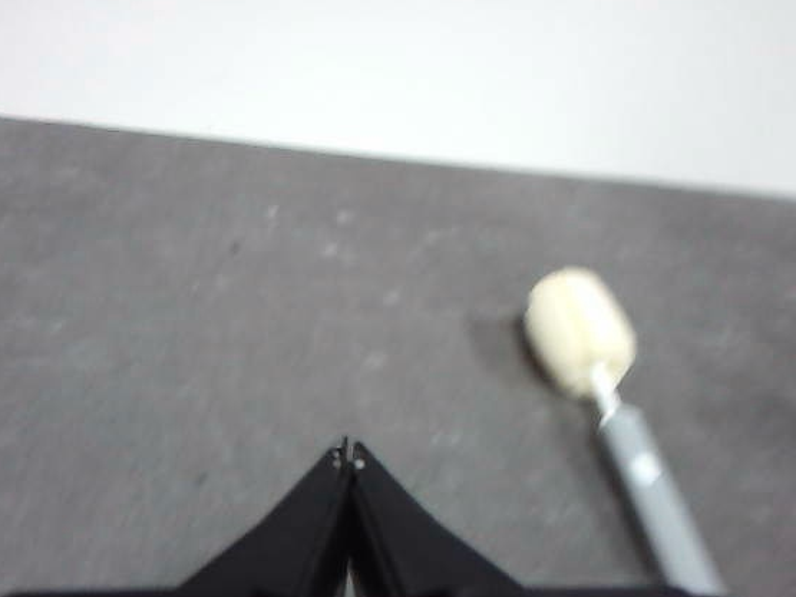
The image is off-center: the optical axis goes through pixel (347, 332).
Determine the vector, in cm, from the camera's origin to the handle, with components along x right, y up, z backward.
(14.8, -10.2, -28.7)
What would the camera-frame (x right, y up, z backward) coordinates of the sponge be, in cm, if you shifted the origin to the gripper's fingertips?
(13.6, 3.0, -25.5)
